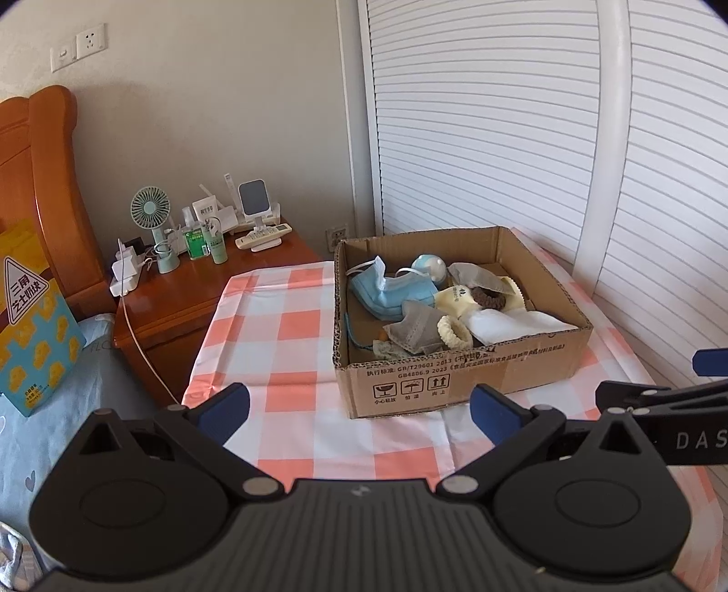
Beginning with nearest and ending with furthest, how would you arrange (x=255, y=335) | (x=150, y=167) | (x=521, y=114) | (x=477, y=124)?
(x=255, y=335), (x=521, y=114), (x=477, y=124), (x=150, y=167)

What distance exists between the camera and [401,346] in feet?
1.13

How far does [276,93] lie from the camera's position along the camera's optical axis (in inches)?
32.44

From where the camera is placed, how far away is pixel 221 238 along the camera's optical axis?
0.71 meters

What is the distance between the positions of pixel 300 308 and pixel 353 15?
0.93m

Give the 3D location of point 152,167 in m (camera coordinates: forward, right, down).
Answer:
(0.759, -0.579, -0.385)

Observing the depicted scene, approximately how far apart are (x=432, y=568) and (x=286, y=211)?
108.4cm

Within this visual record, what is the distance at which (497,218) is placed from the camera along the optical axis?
66.4 centimetres

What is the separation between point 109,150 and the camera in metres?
0.67

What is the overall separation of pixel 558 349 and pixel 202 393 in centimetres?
38.9

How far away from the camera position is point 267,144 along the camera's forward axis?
89.7 cm

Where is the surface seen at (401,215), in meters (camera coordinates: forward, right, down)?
(1.015, 0.126, -0.277)

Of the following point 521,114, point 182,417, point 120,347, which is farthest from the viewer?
point 120,347

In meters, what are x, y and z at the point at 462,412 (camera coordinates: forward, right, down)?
(0.316, 0.102, 0.106)

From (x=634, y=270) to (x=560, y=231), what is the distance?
0.17m

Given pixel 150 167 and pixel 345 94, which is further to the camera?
pixel 345 94

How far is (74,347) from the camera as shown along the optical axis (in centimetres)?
52.4

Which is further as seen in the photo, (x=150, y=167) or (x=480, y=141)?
(x=150, y=167)

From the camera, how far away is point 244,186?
0.73 meters

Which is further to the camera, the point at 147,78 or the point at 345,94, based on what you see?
the point at 345,94

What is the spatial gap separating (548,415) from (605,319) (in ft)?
1.39

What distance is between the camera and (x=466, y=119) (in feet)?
2.05

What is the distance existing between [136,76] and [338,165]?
70.1 centimetres
